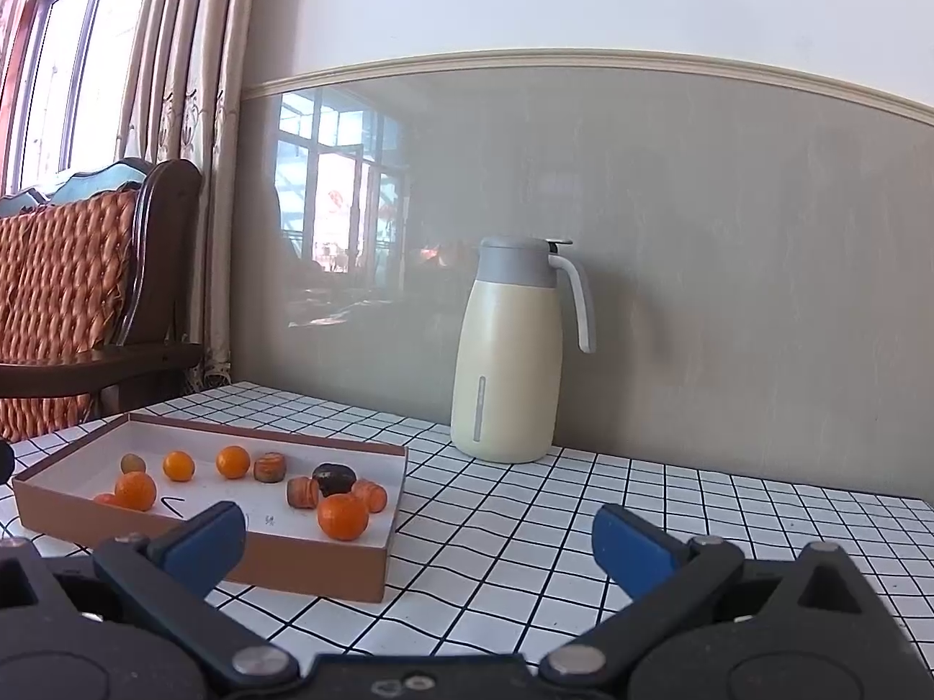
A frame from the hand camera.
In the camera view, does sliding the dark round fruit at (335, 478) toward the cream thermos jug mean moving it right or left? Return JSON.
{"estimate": "right"}
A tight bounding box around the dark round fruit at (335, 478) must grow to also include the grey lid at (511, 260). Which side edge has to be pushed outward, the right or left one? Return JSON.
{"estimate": "right"}
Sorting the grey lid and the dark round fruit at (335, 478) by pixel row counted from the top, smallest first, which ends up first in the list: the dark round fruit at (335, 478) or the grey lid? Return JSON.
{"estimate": "the grey lid"}
